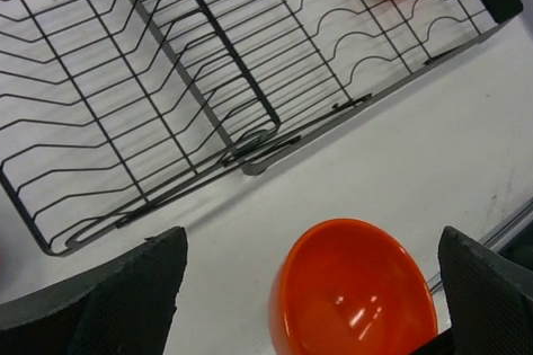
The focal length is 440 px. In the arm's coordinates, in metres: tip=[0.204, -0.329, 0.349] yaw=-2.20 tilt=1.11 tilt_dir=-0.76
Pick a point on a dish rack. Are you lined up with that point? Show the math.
Dish rack: pixel (127, 77)
Spot straight below the gripper: (240, 287)
Error right in the picture ≈ -0.132 m
Error up in the picture ≈ 0.221 m
Picture right, in the arm's axes = (cos(yaw), sin(yaw)) = (cos(-2.20), sin(-2.20)) = (-0.589, -0.808)
Picture up, in the arm's axes = (-sin(yaw), cos(yaw)) = (0.808, -0.589)
Move = error right × picture right + error up × picture up = -0.132 × (-0.589, -0.808) + 0.221 × (0.808, -0.589) = (0.256, -0.024) m
New position = tip + move = (0.204, -0.329) + (0.256, -0.024) = (0.460, -0.353) m
Distance to move = √(0.256² + (-0.024)²) = 0.257 m
Lined up (within 0.02 m)? 0.257 ≥ 0.02, so no
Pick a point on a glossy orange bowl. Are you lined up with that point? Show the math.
Glossy orange bowl: pixel (351, 301)
Spot straight below the gripper: (240, 287)
Error right in the picture ≈ 0.062 m
Error up in the picture ≈ -0.014 m
Picture right, in the arm's axes = (cos(yaw), sin(yaw)) = (cos(-2.20), sin(-2.20)) = (-0.589, -0.808)
Picture up, in the arm's axes = (-sin(yaw), cos(yaw)) = (0.808, -0.589)
Move = error right × picture right + error up × picture up = 0.062 × (-0.589, -0.808) + (-0.014) × (0.808, -0.589) = (-0.048, -0.042) m
New position = tip + move = (0.204, -0.329) + (-0.048, -0.042) = (0.156, -0.371) m
Distance to move = √((-0.048)² + (-0.042)²) = 0.064 m
Lined up (within 0.02 m)? 0.064 ≥ 0.02, so no
